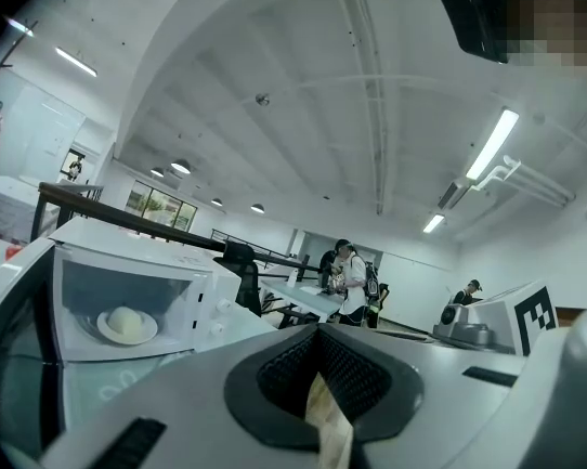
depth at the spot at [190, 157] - 475.3cm
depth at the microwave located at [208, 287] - 40.1cm
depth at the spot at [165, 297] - 43.3cm
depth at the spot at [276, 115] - 293.8cm
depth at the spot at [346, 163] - 360.6cm
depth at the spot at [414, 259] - 433.8cm
